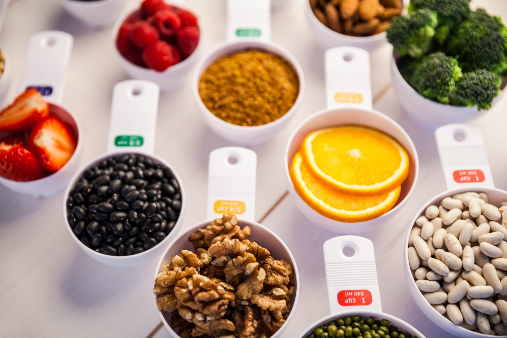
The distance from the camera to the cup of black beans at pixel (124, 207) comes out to 0.417 m.
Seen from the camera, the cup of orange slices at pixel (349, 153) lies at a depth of 0.434 m.
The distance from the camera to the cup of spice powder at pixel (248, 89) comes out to 0.471 m.
